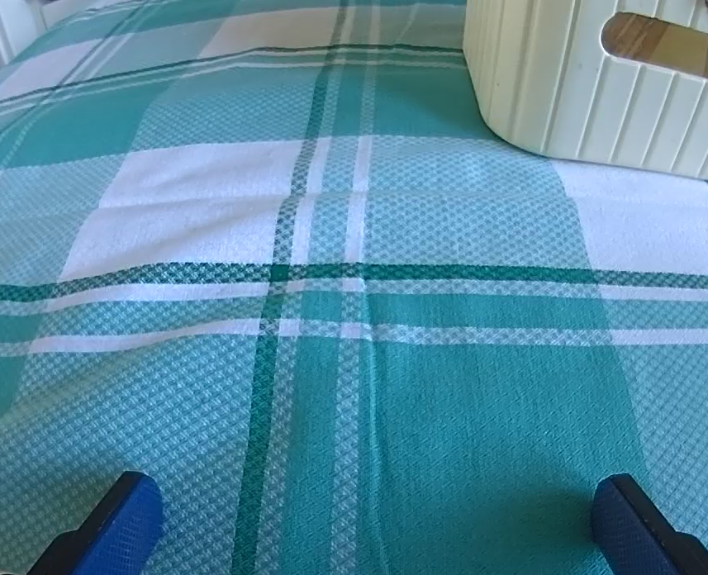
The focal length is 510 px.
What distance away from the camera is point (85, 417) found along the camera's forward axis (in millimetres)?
120

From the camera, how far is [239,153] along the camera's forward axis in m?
0.195

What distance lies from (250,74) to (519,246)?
0.168 meters

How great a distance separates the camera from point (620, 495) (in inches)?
3.45

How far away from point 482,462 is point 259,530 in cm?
5.4

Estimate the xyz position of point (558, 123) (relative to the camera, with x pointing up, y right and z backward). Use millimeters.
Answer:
(64, 77, -176)

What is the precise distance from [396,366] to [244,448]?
0.043m

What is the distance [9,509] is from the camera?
0.336ft

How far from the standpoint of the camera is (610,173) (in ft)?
0.602

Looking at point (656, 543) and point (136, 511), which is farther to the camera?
point (136, 511)

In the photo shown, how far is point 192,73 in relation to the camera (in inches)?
9.93

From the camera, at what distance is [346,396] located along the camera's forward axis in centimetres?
12.3

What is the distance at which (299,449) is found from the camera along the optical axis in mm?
115

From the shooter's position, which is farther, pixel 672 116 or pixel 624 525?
pixel 672 116

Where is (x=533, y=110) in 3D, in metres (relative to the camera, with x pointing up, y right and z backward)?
(0.068, 0.067, -0.177)

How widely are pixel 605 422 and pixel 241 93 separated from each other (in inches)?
8.16

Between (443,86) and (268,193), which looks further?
(443,86)

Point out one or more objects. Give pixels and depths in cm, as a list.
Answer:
- cream box [653,37]: 14.2 cm
- cloth [298,252]: 15.6 cm
